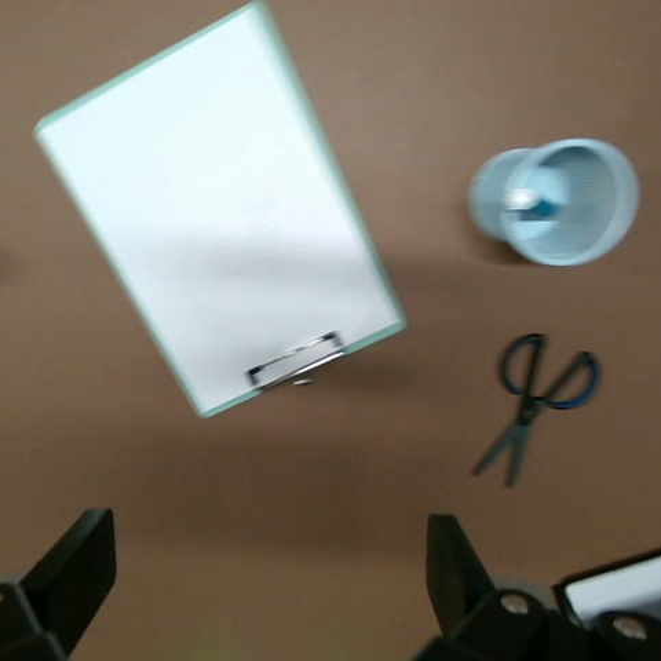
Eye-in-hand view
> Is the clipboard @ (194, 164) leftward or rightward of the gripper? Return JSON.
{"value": "left"}
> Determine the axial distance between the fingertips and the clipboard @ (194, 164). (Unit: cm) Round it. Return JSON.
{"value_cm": 33}
